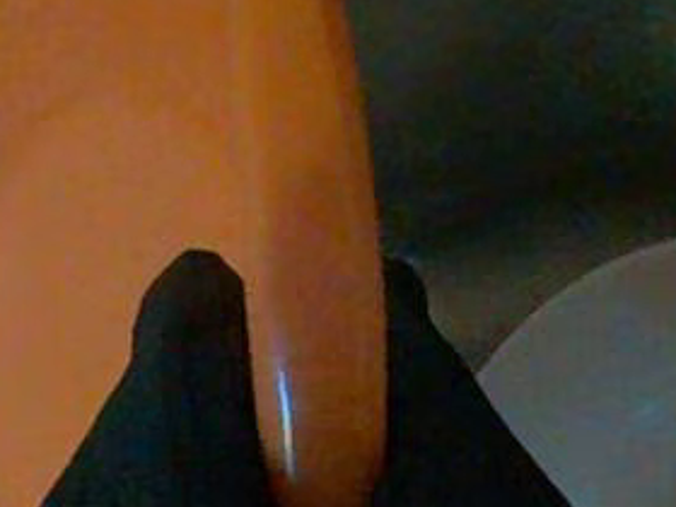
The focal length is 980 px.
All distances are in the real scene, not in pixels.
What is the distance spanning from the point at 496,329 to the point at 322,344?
1.069ft

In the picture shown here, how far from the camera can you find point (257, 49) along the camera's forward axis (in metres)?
0.071

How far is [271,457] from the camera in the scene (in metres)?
0.066

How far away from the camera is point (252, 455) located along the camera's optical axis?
0.067m

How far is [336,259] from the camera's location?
68 millimetres

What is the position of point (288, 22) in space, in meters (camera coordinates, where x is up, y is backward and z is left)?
(0.017, -0.071, 0.004)

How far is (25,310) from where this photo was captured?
18.3 centimetres

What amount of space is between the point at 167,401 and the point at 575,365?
0.277 metres

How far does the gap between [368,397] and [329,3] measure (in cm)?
2.9

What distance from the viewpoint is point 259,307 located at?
0.068 m

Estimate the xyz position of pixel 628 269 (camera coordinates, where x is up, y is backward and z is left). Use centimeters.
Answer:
(-0.5, -32.9, -9.3)

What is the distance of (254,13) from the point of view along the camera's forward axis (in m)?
0.071

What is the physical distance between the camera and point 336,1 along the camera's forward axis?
0.074 meters

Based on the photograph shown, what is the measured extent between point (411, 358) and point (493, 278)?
0.329 m

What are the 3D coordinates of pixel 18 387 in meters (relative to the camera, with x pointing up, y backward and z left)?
(-0.026, -0.183, 0.062)

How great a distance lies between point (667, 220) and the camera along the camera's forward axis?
36.3 cm
